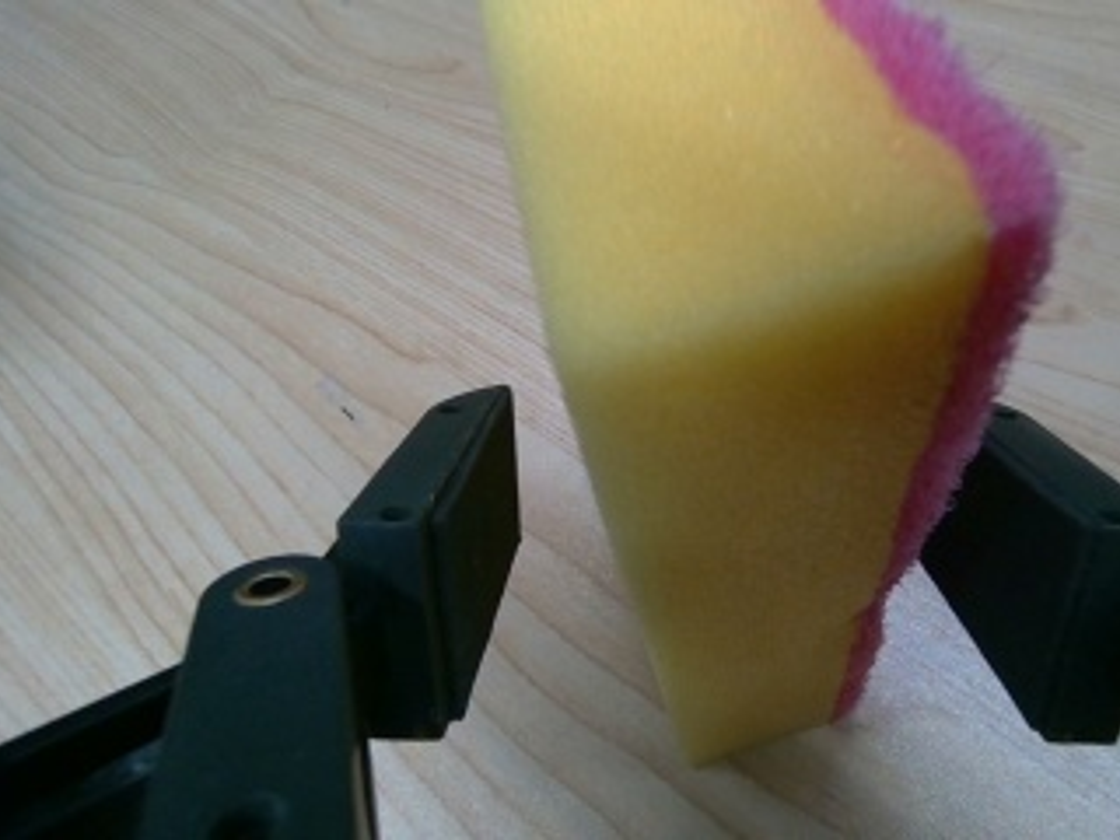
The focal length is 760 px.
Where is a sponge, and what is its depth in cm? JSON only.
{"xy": [789, 201], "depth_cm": 4.4}
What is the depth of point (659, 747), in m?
0.129
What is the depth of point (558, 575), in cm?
14.9
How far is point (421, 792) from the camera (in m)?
0.129
